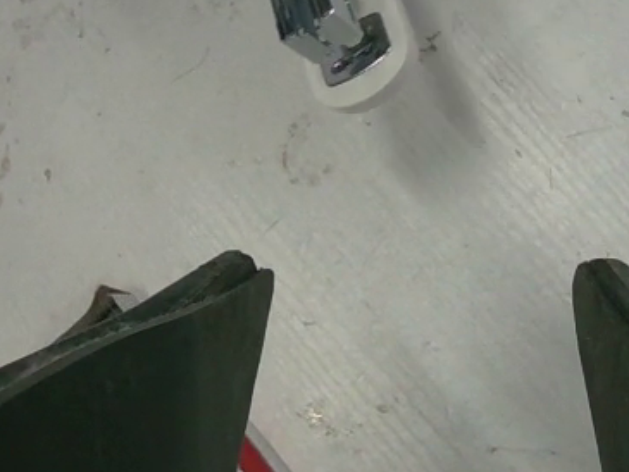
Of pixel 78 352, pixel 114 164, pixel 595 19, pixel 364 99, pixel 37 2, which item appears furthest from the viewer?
pixel 37 2

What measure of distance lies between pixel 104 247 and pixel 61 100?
6.2 centimetres

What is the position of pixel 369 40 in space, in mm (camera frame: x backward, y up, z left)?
(-181, 48, -14)

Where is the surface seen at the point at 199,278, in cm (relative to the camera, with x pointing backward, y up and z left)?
(-13.1, -0.7, 1.9)

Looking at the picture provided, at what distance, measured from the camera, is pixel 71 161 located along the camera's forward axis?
0.296m

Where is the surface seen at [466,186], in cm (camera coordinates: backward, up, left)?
(-23.7, 1.6, -4.9)

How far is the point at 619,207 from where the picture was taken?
21.8 cm

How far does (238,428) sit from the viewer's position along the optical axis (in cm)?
13.7

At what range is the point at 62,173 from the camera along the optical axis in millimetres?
297

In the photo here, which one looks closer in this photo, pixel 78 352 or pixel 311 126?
pixel 78 352

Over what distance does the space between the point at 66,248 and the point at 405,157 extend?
0.132 meters

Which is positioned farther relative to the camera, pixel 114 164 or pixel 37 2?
pixel 37 2

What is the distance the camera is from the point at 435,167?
24.1 cm

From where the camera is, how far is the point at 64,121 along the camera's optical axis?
11.77 inches

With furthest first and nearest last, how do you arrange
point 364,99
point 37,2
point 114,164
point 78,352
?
point 37,2 > point 114,164 > point 364,99 > point 78,352

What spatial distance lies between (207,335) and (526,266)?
0.136 meters

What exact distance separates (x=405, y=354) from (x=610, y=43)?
0.118 meters

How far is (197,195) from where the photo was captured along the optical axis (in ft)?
0.898

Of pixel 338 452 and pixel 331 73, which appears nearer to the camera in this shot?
pixel 331 73

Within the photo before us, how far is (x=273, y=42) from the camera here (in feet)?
0.884

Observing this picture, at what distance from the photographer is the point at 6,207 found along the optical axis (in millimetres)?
305

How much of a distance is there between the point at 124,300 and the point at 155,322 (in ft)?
0.568

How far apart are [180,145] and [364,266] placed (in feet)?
0.273
